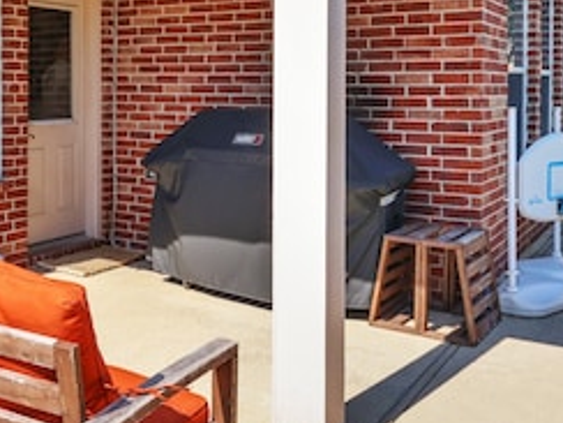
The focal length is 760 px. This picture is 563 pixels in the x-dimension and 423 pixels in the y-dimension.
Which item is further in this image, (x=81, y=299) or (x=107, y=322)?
(x=107, y=322)

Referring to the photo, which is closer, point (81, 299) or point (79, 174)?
point (81, 299)

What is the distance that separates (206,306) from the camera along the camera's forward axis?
5.34 metres

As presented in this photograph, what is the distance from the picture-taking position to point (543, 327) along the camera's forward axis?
5354 mm

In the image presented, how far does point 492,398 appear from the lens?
4.08 metres

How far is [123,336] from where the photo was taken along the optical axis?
15.1ft

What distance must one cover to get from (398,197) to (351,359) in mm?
1268

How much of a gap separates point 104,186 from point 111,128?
54 centimetres

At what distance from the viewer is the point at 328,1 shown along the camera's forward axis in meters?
3.01

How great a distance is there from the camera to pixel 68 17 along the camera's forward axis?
256 inches

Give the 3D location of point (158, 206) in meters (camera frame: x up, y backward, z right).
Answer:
(0.04, -5.83, -0.95)

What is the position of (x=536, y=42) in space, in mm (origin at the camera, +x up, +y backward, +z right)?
(1612, -7487, 2361)

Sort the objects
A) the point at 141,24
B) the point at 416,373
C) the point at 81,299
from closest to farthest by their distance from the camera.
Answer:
1. the point at 81,299
2. the point at 416,373
3. the point at 141,24

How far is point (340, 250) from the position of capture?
3.24 metres

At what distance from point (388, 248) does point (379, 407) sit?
139 cm

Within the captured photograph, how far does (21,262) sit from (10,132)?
3.35 feet

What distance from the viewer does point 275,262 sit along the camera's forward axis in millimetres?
3251

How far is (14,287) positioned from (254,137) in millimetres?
3445

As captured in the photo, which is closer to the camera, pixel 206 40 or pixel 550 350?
pixel 550 350

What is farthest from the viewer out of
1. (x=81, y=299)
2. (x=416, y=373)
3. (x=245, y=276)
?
(x=245, y=276)

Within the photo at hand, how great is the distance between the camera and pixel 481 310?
5143mm

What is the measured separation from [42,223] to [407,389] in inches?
144

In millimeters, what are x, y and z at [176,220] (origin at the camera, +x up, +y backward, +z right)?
(-62, -5648, -785)
